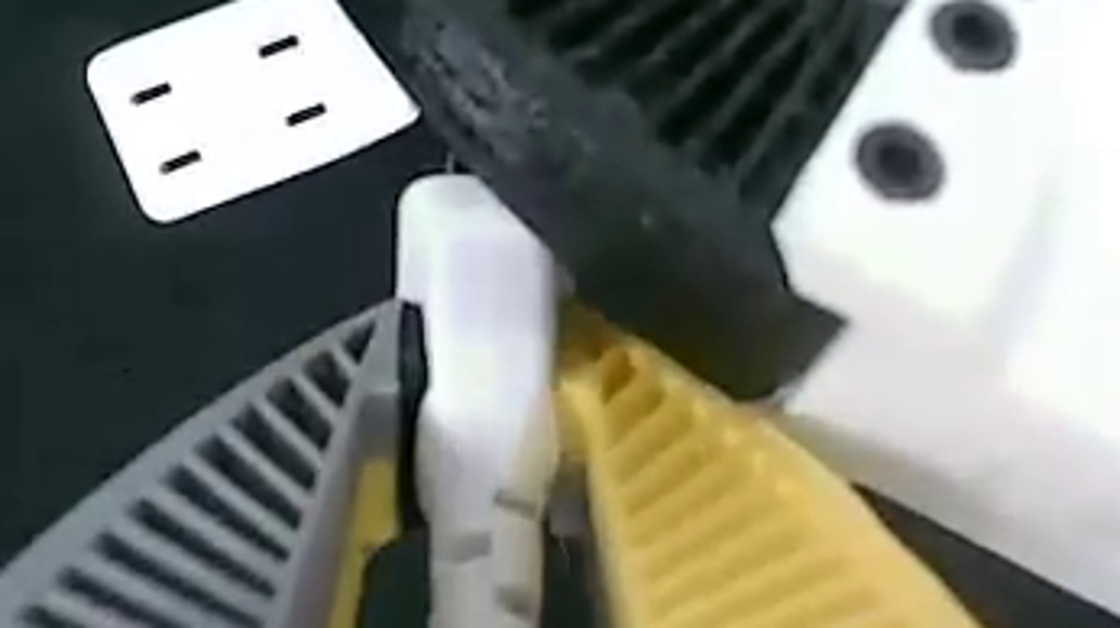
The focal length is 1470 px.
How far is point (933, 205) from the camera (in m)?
0.095
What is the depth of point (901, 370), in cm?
10.0
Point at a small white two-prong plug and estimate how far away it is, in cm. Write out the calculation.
Location: (480, 493)
Edge pixels: (415, 464), (555, 464)
Apparent size = 555 − 415 = 140 px
True size ≈ 1.1 cm
Distance from the camera = focal length × true size / apparent size = 1470 × 1.1 / 140 = 11.6 cm
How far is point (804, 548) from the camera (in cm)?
9.8
